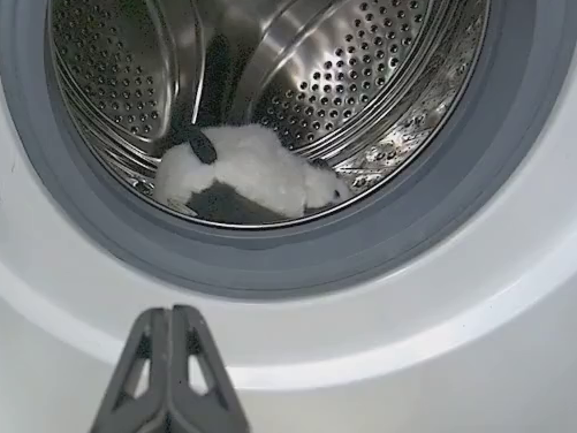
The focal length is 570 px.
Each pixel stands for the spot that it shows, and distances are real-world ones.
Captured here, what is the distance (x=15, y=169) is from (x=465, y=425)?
0.421 m

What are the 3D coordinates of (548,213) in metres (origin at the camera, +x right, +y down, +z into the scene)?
(0.173, 0.000, 0.427)

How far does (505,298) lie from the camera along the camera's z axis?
449 millimetres

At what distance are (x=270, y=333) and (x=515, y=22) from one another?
264 mm

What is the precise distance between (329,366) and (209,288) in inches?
4.84

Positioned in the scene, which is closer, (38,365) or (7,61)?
(7,61)

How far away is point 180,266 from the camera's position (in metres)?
0.415

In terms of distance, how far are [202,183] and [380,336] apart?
20.1cm

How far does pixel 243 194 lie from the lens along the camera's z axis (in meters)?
0.517

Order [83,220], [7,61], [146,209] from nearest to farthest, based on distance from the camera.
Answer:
[7,61], [83,220], [146,209]

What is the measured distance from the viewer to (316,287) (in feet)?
1.438

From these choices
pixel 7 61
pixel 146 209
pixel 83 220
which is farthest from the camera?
pixel 146 209

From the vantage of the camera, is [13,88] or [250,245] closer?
[13,88]

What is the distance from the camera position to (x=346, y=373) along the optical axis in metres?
0.463

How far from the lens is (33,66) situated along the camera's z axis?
1.073ft

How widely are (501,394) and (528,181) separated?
183mm

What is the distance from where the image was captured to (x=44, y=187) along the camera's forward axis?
36.8cm

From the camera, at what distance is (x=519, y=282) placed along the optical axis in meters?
0.447

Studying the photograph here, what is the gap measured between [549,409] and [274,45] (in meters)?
0.449

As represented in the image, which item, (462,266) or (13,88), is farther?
(462,266)

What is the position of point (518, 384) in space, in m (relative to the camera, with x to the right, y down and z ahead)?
(0.181, 0.136, 0.483)

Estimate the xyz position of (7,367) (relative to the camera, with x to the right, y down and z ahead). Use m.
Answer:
(-0.227, 0.122, 0.413)

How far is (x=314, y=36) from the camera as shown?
65.4cm
